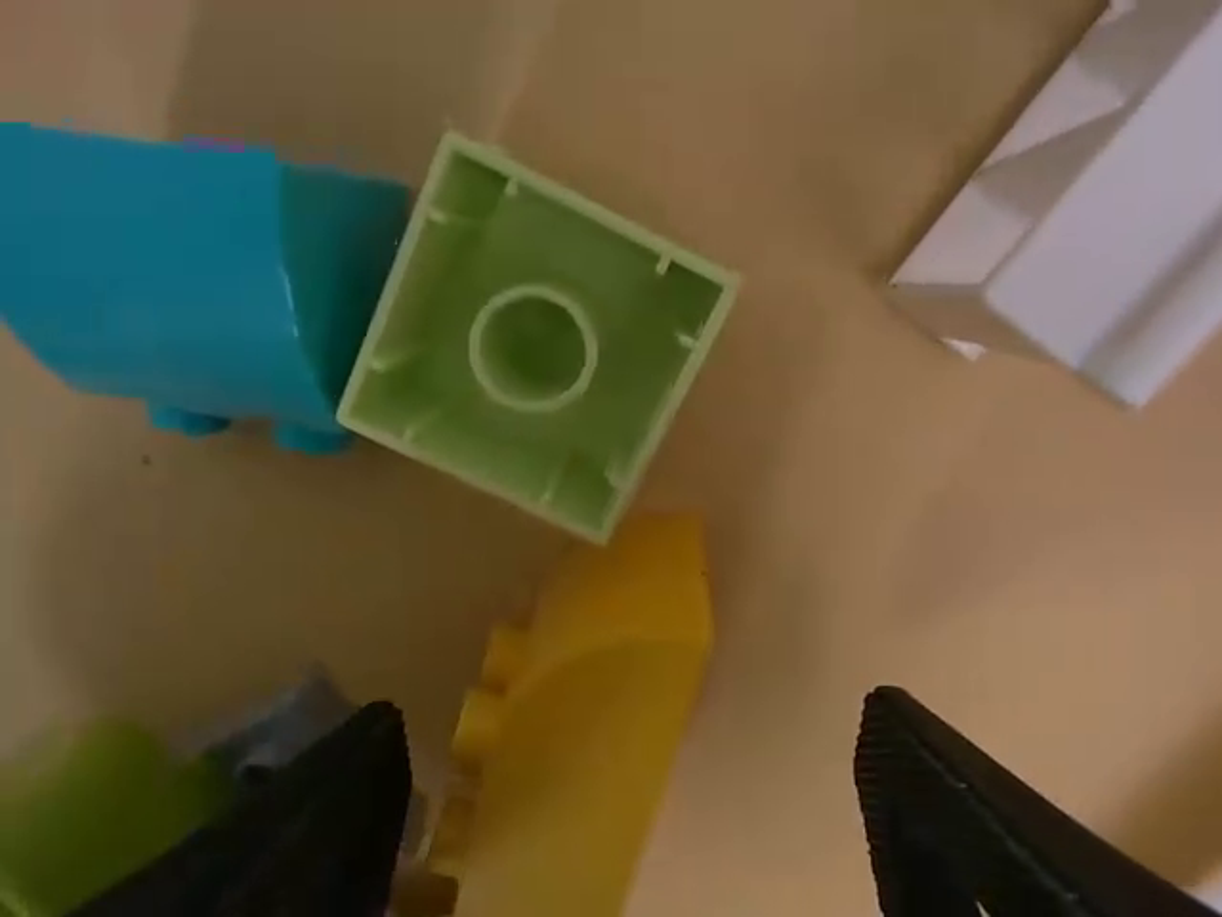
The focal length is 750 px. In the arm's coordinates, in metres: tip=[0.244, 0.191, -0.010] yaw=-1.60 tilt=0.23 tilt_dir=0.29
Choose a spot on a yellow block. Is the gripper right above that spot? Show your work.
Yellow block: at (611, 734)
Going straight down, the gripper lands at: (631, 736)
Offset right in the picture ≈ -0.001 m
Offset up in the picture ≈ 0.009 m
Picture right, in the arm's axes = (cos(yaw), sin(yaw)) = (cos(-1.60), sin(-1.60)) = (-0.029, -1.000)
Picture up, in the arm's axes = (-sin(yaw), cos(yaw)) = (1.000, -0.029)
Move = offset right · picture right + offset up · picture up = -0.001 · (-0.029, -1.000) + 0.009 · (1.000, -0.029) = (0.009, 0.001) m
Goal = tip + move = (0.244, 0.191) + (0.009, 0.001) = (0.253, 0.192) m
Distance to move = √(0.009² + 0.001²) = 0.009 m
Lined up (within 0.02 m)? 0.009 < 0.02, so yes
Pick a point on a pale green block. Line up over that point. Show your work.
Pale green block: at (631, 352)
Going straight down, the gripper lands at: (631, 736)
Offset right in the picture ≈ 0.001 m
Offset up in the picture ≈ 0.049 m
Picture right, in the arm's axes = (cos(yaw), sin(yaw)) = (cos(-1.60), sin(-1.60)) = (-0.029, -1.000)
Picture up, in the arm's axes = (-sin(yaw), cos(yaw)) = (1.000, -0.029)
Move = offset right · picture right + offset up · picture up = 0.001 · (-0.029, -1.000) + 0.049 · (1.000, -0.029) = (0.049, -0.002) m
Goal = tip + move = (0.244, 0.191) + (0.049, -0.002) = (0.293, 0.189) m
Distance to move = √(0.049² + (-0.002)²) = 0.049 m
Lined up already (within 0.02 m)? 0.049 ≥ 0.02, so no
